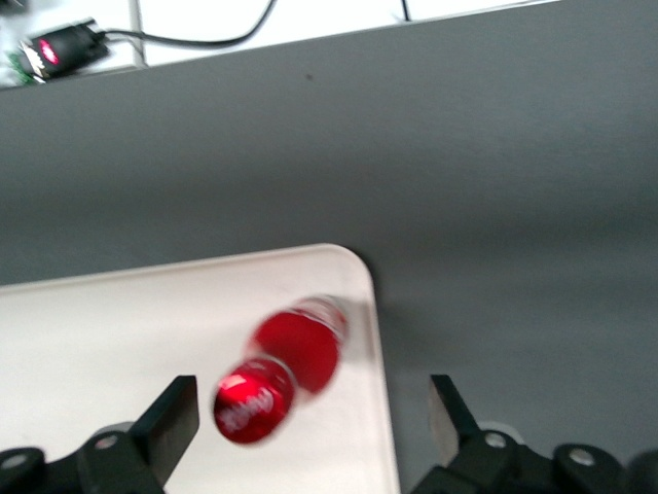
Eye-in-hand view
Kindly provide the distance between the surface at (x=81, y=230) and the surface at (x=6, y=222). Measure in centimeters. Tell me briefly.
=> Best guess: 6.7 cm.
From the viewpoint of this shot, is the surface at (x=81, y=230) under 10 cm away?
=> No
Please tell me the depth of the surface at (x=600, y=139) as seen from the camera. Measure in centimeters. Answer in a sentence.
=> That's 31.7 cm.
